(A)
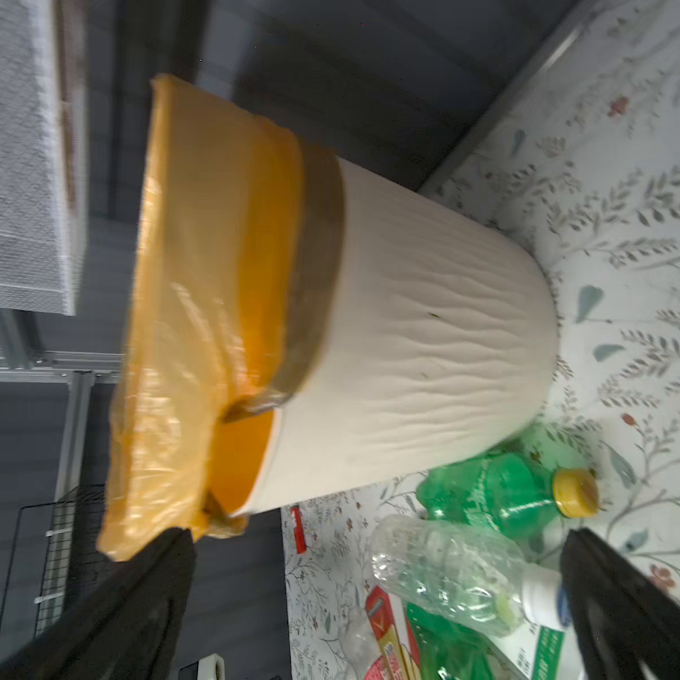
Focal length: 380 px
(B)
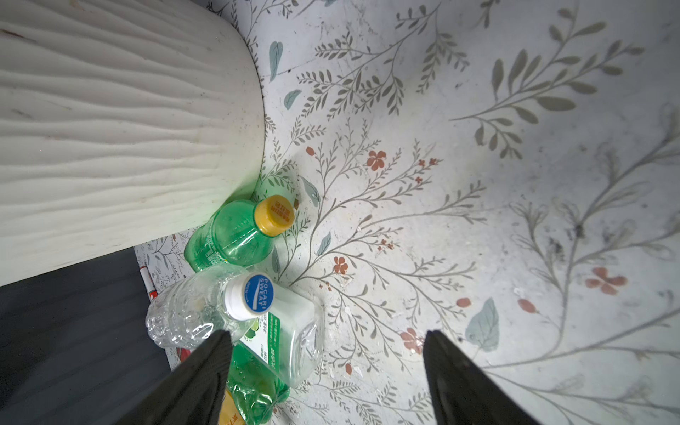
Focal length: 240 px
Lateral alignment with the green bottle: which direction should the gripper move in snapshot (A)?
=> right
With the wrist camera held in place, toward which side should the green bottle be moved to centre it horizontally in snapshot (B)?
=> right
